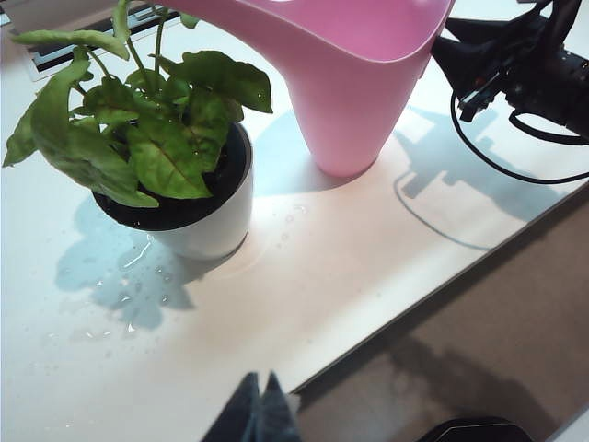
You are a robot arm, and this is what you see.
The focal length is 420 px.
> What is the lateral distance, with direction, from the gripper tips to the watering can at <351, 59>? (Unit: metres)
0.042 m to the right
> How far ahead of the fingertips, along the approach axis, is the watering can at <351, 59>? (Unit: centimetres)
26.1 cm
